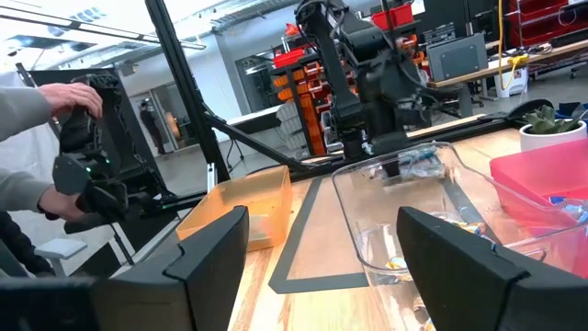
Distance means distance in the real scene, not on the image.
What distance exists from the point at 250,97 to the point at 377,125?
16.123ft

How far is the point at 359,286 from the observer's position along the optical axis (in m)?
0.352

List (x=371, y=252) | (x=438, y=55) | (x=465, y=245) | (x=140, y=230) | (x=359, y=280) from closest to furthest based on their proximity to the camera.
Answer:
(x=465, y=245) → (x=359, y=280) → (x=371, y=252) → (x=438, y=55) → (x=140, y=230)

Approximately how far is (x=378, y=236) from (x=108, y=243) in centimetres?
273.6

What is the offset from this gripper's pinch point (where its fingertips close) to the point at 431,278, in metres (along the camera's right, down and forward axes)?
(0.028, 0.013, -0.024)

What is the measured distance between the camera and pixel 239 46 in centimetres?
508.5

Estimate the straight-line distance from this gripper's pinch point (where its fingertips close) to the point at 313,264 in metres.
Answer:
0.333

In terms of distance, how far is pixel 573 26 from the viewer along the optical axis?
3.983 m

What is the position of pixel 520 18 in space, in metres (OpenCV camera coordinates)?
(3.156, -2.079, 4.124)

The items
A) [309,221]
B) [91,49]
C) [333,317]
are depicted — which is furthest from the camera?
[91,49]

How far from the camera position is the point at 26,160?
2060 millimetres

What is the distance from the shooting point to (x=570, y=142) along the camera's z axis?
0.390 metres

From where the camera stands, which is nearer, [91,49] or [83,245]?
[83,245]

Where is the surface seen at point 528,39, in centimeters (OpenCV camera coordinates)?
(332.9, -182.7, 419.5)

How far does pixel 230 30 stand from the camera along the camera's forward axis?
5.030m

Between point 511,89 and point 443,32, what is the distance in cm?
140.6

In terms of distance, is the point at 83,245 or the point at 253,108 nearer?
the point at 83,245

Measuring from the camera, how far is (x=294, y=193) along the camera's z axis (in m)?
0.725

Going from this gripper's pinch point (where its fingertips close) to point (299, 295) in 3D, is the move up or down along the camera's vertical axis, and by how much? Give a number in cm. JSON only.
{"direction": "down", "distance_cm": 14.2}

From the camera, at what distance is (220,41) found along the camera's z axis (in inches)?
197.01

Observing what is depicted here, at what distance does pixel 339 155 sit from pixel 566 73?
501.7 cm

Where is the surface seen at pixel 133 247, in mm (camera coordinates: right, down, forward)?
(-1505, 750, 2741)

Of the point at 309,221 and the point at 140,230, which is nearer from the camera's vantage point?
the point at 309,221

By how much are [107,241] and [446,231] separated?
9.769 ft

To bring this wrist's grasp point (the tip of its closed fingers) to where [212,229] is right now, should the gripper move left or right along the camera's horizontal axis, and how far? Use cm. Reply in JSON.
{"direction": "left", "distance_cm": 3.3}

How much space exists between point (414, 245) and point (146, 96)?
5349mm

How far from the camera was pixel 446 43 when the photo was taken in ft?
6.946
